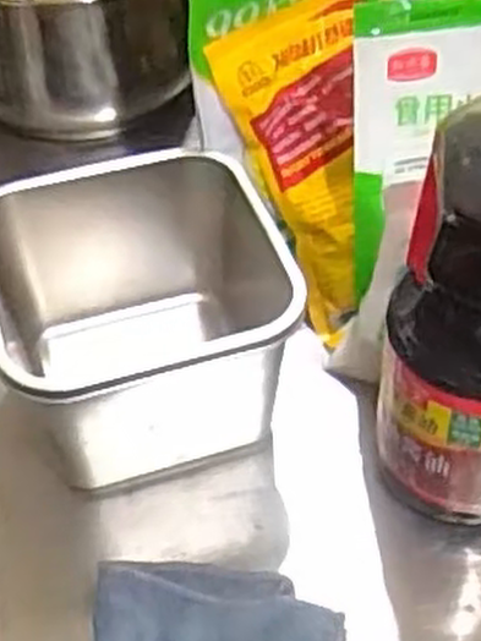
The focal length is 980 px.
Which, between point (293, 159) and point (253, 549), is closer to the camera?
point (253, 549)

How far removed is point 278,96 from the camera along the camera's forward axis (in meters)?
0.68

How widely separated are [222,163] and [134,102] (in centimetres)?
23.7

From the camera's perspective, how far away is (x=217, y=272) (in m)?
0.72

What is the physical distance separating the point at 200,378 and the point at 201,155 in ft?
0.54

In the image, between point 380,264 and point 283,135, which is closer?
point 380,264

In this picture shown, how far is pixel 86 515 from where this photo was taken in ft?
2.04

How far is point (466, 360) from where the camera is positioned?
0.49 metres

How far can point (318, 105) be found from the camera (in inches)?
27.78

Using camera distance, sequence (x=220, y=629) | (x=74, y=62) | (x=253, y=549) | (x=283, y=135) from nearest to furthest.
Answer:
(x=220, y=629)
(x=253, y=549)
(x=283, y=135)
(x=74, y=62)

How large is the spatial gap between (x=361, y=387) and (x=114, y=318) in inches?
7.42

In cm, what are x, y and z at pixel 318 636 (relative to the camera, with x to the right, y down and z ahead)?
(4.3, 17.5, 53.9)

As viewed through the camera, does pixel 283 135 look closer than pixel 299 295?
No

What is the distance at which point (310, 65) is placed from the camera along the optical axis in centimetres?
70.7

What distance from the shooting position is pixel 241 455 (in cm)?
64.8

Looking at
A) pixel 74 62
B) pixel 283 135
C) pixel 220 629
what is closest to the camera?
pixel 220 629

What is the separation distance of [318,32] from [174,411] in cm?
29.9

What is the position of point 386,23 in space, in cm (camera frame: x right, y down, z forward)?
(9.0, -18.4, 60.6)

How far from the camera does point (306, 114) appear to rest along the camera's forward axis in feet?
2.28

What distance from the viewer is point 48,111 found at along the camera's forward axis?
0.83m

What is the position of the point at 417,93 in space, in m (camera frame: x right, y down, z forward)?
(0.115, -0.147, 0.632)

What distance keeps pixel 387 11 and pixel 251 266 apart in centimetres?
20.5

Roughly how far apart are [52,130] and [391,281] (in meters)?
0.40
